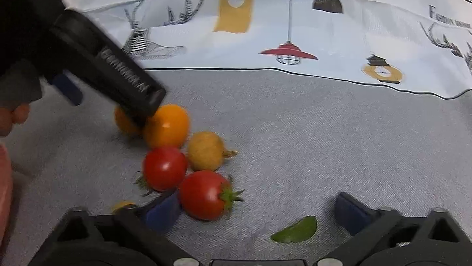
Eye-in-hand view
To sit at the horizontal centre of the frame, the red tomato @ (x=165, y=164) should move right.
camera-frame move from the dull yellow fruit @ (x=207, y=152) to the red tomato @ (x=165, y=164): 26 mm to the left, 8 mm down and 11 mm back
